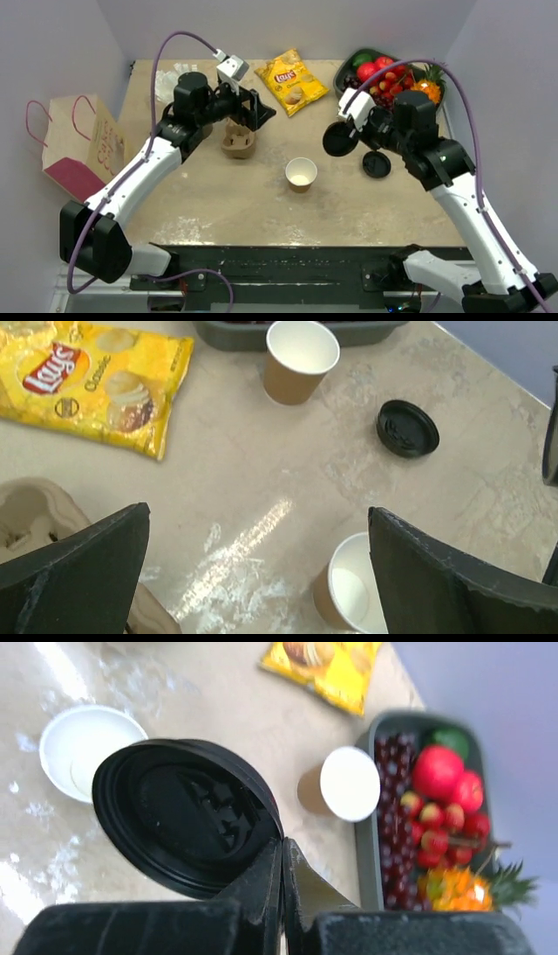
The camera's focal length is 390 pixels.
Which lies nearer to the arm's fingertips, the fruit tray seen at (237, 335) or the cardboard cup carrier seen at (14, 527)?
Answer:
the cardboard cup carrier
